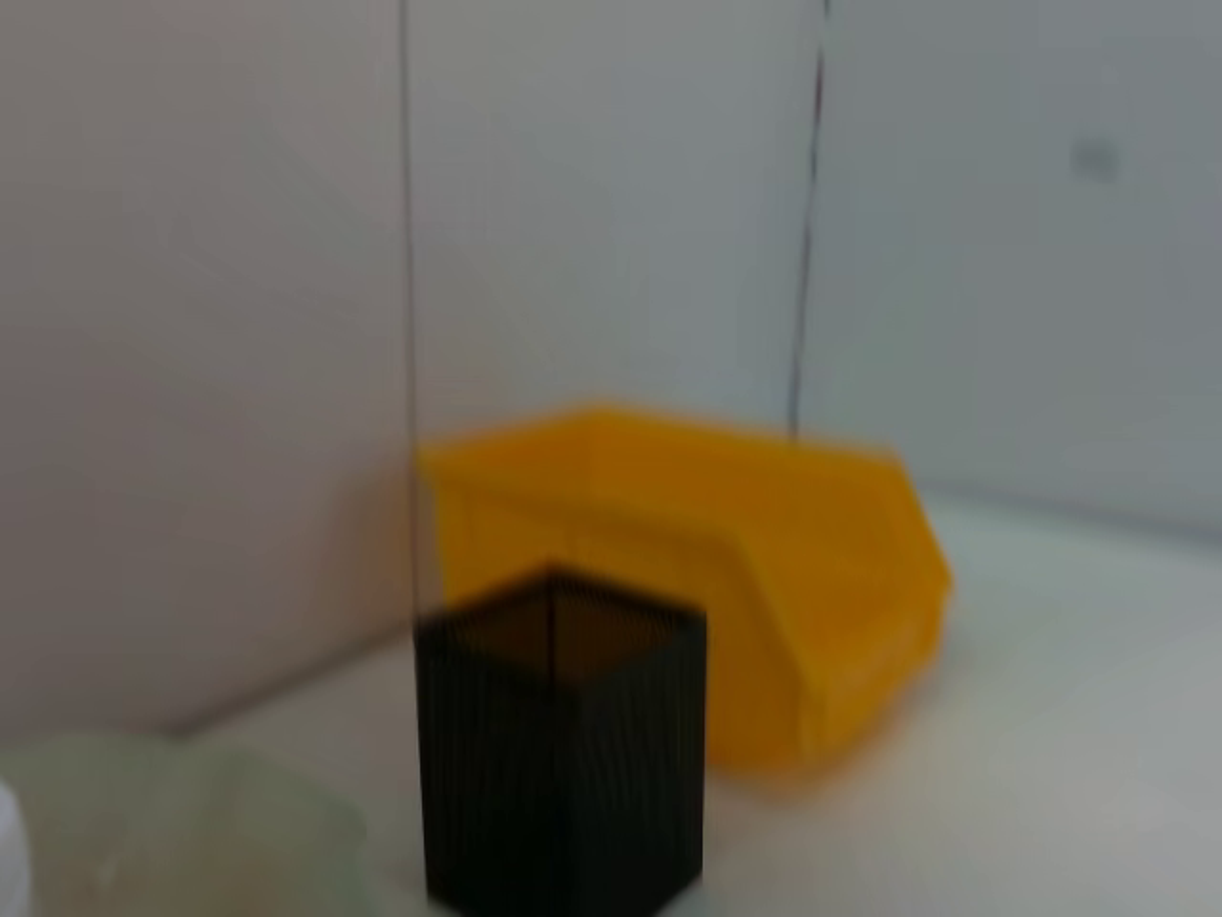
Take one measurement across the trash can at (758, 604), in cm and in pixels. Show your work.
True span: about 23.8 cm
Edges: (438, 551), (939, 635)
Span in the image = sqrt((939 - 438)^2 + (635 - 551)^2) = 508 px
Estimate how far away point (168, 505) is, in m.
0.501
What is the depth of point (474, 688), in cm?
37.0
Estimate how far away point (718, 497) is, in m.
0.595
